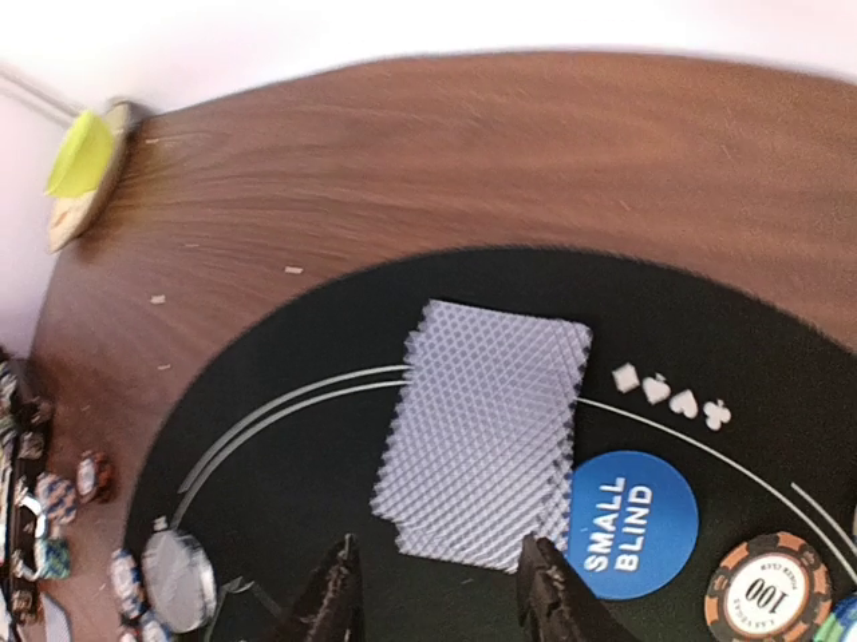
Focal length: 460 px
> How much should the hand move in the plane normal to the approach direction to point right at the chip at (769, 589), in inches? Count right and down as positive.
3.9, 1.0
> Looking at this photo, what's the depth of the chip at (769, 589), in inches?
3.7
